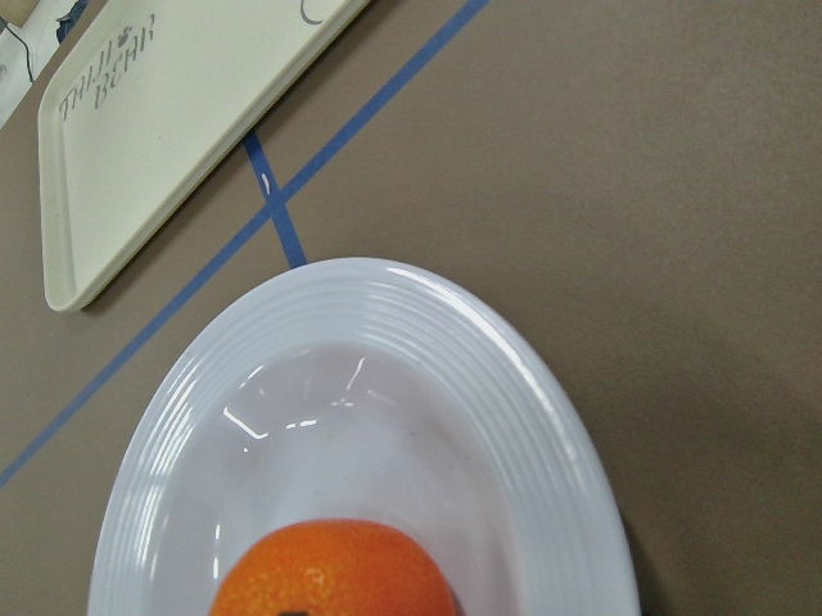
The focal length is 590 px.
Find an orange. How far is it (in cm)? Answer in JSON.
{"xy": [321, 567], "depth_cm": 15.8}
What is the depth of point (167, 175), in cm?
37.2
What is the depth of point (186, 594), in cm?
22.5
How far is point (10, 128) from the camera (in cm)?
58.4
